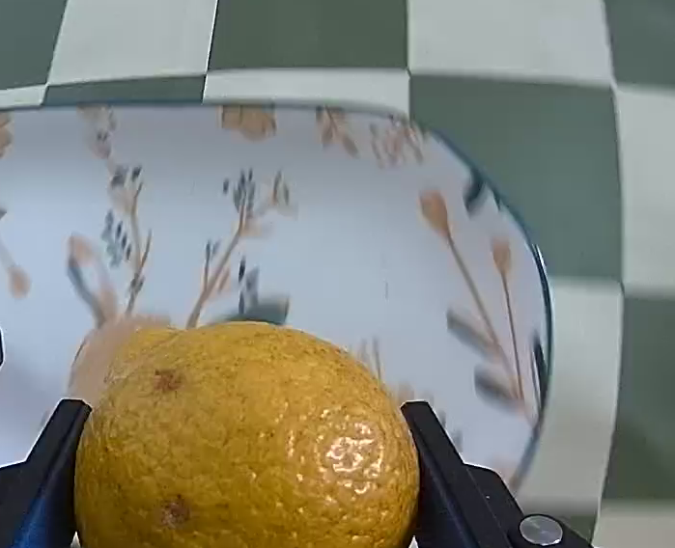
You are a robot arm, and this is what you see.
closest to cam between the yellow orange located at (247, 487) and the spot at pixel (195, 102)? yellow orange located at (247, 487)
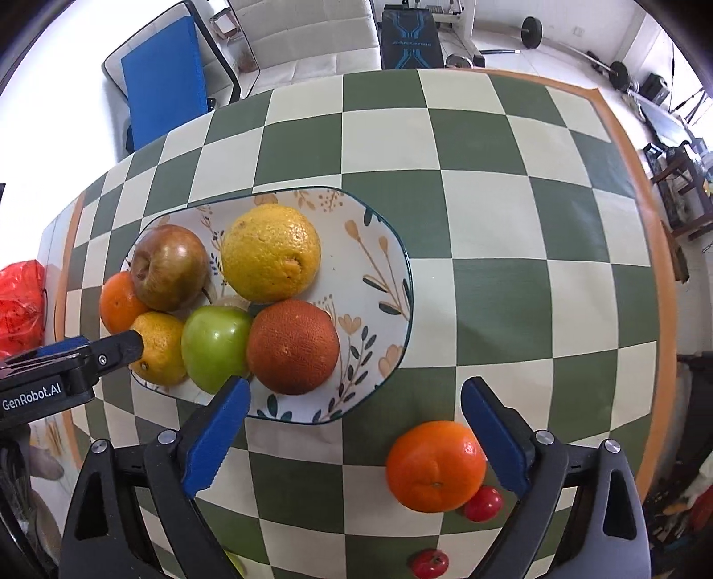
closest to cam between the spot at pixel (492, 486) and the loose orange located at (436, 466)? loose orange located at (436, 466)
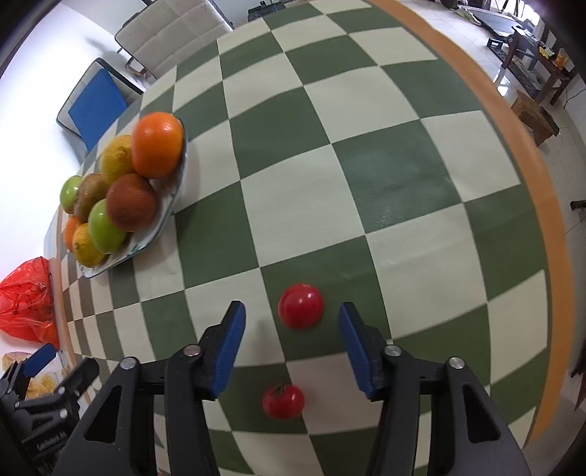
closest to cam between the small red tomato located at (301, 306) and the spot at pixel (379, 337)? spot at pixel (379, 337)
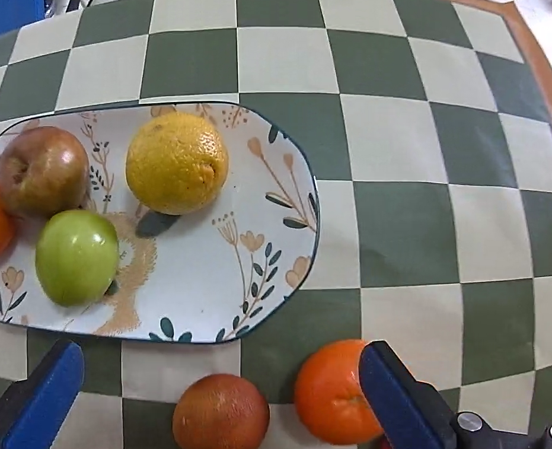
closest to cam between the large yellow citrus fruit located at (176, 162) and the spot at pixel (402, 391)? spot at pixel (402, 391)
